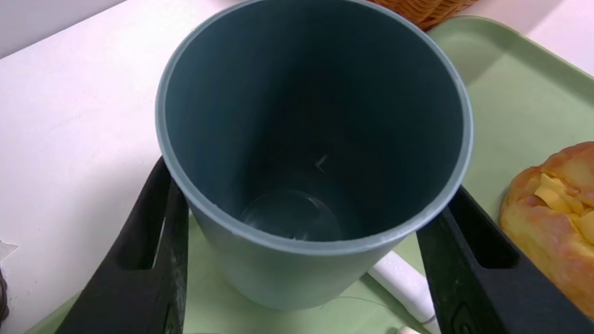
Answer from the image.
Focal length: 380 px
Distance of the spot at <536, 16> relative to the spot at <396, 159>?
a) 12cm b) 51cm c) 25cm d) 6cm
c

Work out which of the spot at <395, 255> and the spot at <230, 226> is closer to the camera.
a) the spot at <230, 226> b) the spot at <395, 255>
a

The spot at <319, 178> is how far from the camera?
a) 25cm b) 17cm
b

